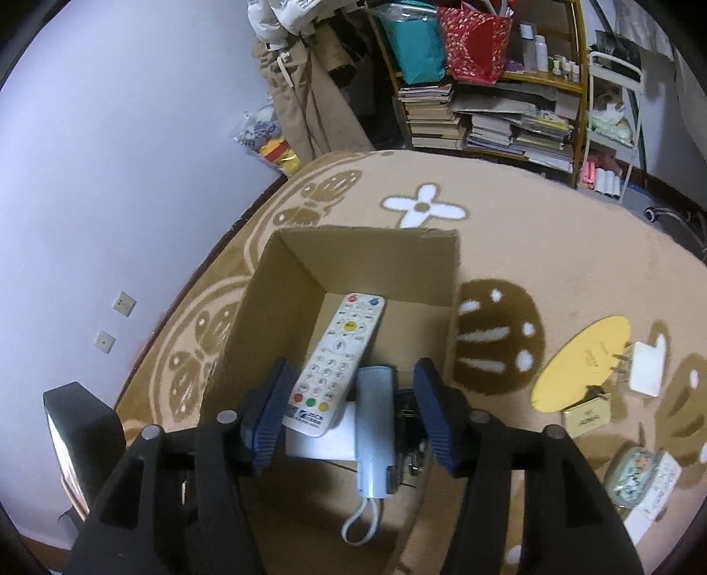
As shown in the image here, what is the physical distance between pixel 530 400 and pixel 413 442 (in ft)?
0.35

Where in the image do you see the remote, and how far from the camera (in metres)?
(340, 354), 0.225 metres

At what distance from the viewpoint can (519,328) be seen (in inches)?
8.47

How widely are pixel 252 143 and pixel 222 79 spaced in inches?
13.89

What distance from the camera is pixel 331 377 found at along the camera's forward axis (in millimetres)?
210

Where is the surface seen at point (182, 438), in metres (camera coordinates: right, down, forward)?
(-0.053, 0.045, 0.064)

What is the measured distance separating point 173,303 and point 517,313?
4.133 ft

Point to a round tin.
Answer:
(632, 476)

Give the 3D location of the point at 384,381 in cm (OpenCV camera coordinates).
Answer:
(2.6, 6.9, 20.7)

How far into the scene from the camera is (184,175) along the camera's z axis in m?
0.87

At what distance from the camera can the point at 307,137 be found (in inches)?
37.32

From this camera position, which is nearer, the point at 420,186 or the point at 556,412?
the point at 556,412

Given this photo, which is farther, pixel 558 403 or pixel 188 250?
pixel 188 250

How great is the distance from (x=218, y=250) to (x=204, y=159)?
1.360 feet

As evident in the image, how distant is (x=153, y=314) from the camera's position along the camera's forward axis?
970 mm

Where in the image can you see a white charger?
(647, 367)

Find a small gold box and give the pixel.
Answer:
(587, 416)

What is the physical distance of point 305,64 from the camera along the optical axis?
0.70m

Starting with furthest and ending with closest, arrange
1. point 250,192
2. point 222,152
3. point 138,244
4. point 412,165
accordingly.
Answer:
point 250,192 → point 222,152 → point 138,244 → point 412,165

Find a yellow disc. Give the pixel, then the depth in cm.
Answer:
(579, 358), 17.4 cm

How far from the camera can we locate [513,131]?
723 mm

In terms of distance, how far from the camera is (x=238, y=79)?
0.82 m
